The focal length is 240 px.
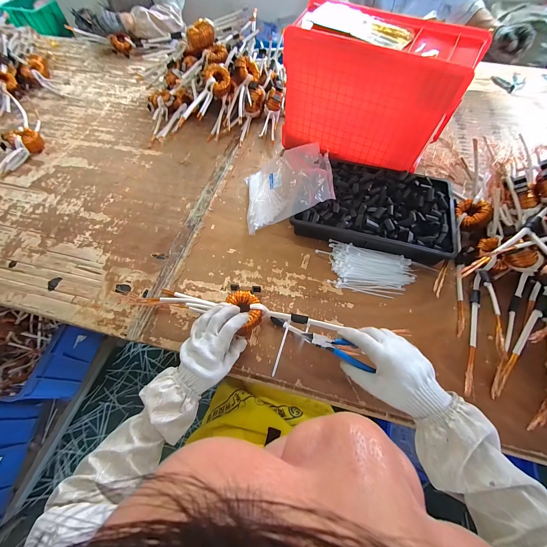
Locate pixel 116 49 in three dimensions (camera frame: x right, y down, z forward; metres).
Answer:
(-0.683, -0.974, 1.054)

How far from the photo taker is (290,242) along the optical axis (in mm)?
603

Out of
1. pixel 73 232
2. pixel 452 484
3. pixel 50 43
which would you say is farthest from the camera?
pixel 50 43

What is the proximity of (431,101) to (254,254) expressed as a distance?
0.488m

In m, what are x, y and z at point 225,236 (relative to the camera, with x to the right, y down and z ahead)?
(-0.120, -0.092, 0.609)

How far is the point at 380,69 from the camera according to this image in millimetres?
502

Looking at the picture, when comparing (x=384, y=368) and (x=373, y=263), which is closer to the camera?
(x=384, y=368)

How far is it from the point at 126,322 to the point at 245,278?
0.260m

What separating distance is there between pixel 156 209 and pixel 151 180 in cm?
12.4

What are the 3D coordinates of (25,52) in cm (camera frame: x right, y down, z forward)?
(-102.2, -91.1, 100.0)

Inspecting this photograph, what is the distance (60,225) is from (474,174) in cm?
104.5

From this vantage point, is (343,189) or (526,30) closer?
(343,189)

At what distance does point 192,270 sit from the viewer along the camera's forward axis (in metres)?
0.563

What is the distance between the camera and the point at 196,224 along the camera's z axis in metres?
0.623

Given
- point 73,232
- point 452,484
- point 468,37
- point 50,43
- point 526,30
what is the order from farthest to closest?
point 50,43
point 526,30
point 73,232
point 468,37
point 452,484

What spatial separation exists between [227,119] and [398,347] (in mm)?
816

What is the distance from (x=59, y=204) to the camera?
65.8cm

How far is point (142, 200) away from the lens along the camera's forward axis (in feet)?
2.160

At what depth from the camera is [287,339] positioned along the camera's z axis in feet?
1.602

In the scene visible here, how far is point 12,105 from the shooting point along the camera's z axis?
85.1 centimetres

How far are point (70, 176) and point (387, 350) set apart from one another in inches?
36.40

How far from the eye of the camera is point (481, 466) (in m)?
0.279

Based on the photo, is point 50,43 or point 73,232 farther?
point 50,43
